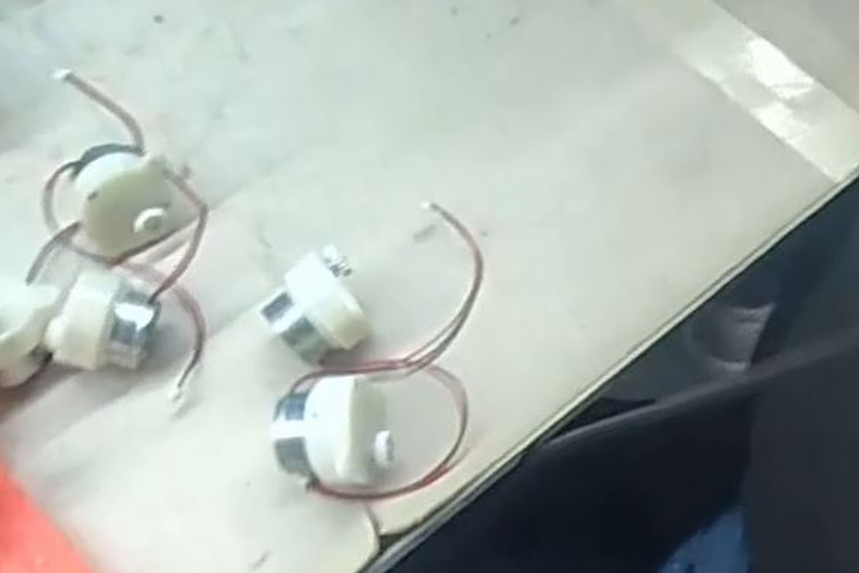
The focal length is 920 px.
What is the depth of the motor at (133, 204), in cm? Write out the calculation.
Opposite edges: (78, 204), (190, 205)
Real size ≈ 3.8 cm
Apparent size = √((190 − 78)² + (205 − 204)²) = 112 px
Depth = focal length × real size / apparent size = 920 × 3.8 / 112 = 31.2 cm
